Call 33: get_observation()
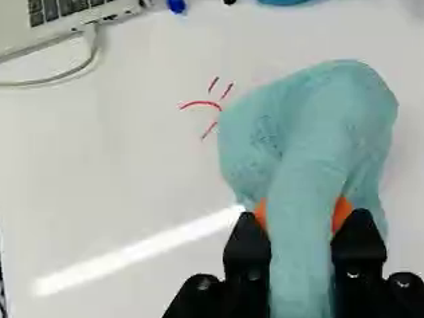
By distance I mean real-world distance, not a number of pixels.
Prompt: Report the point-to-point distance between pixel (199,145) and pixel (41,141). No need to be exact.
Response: approx. 171 mm

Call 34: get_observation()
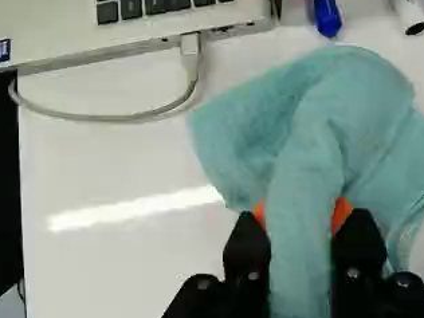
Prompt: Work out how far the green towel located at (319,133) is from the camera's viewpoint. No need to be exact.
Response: approx. 134 mm

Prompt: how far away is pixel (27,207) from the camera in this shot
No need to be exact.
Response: approx. 269 mm

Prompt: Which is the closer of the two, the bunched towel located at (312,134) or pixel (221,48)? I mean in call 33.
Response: the bunched towel located at (312,134)

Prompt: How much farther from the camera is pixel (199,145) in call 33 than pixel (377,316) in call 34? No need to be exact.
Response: 234 mm

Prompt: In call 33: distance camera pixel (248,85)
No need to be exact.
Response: approx. 344 mm

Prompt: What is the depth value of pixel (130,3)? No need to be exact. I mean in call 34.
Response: approx. 257 mm

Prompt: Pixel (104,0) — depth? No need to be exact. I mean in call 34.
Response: approx. 265 mm

